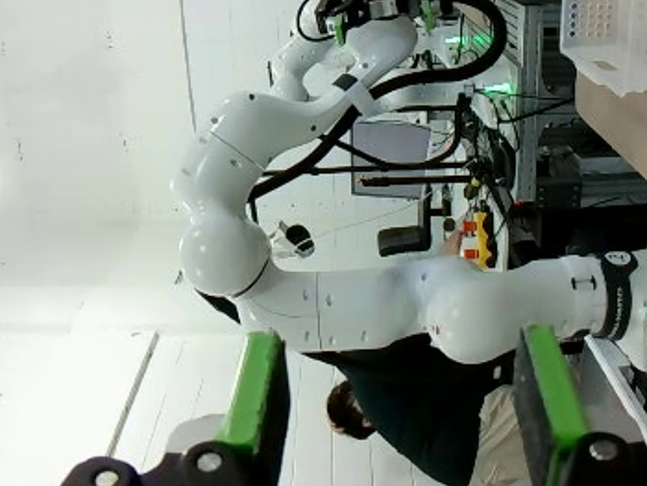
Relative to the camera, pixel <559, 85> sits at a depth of 1.92m.
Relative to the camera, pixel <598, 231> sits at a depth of 2.29m.
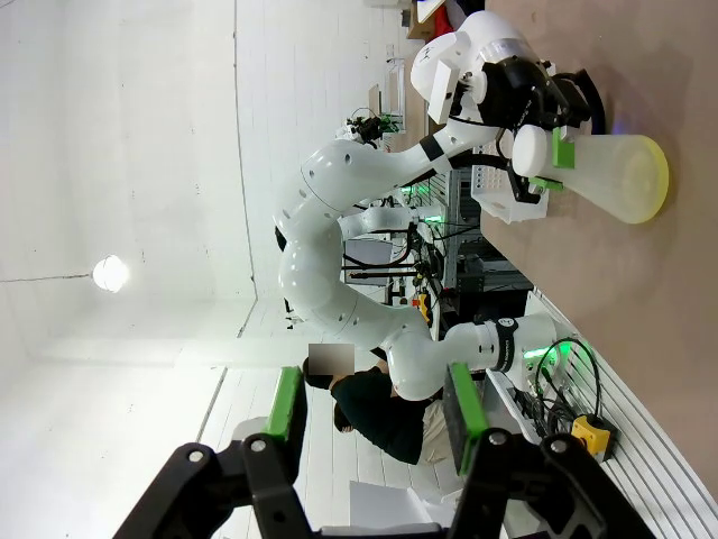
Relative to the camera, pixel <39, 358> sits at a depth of 3.32m.
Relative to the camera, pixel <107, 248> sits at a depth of 4.30m.
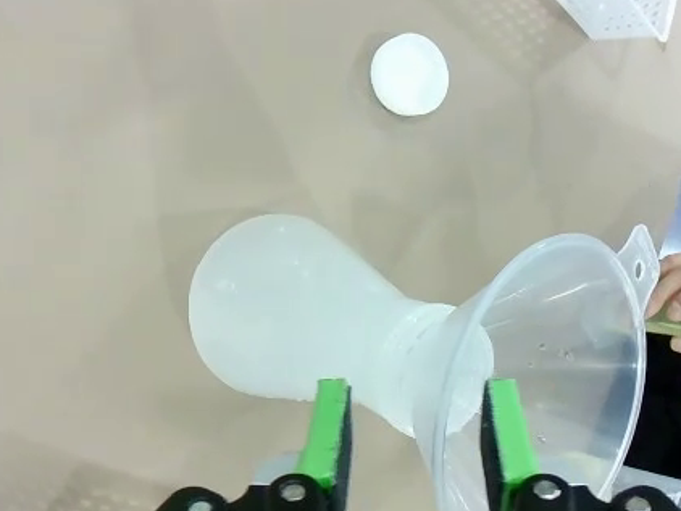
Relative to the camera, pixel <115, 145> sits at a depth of 0.29m.
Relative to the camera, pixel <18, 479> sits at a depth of 0.28m.
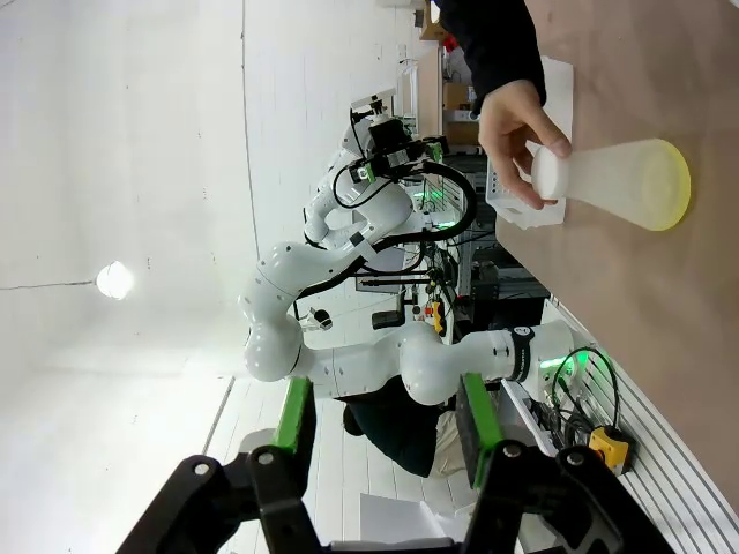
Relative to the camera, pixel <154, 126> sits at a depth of 3.91m.
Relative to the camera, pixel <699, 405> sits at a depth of 0.33m.
